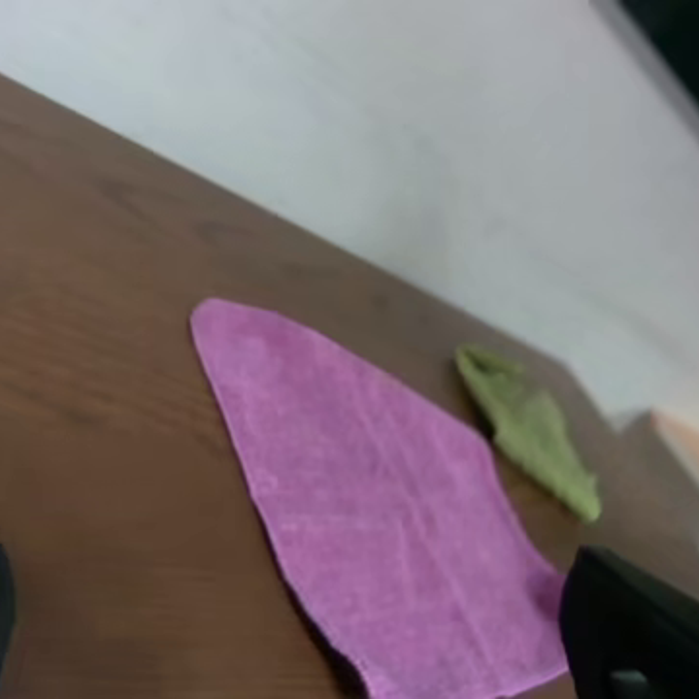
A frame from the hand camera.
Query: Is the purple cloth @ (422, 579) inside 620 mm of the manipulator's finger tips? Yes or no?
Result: Yes.
